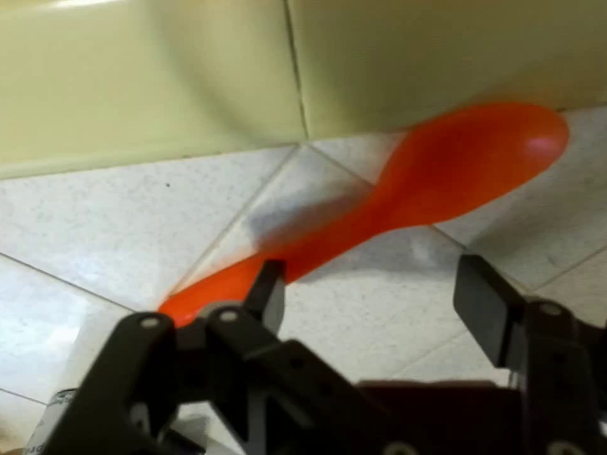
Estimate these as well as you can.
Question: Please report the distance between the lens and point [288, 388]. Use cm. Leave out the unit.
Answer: 8.6

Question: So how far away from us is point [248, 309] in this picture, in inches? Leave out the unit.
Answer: 4.9

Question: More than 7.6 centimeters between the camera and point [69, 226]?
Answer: yes

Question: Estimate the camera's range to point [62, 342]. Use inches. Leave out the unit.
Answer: 8.3

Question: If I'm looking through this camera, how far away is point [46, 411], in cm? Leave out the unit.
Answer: 23.2

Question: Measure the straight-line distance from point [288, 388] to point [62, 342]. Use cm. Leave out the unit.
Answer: 16.6

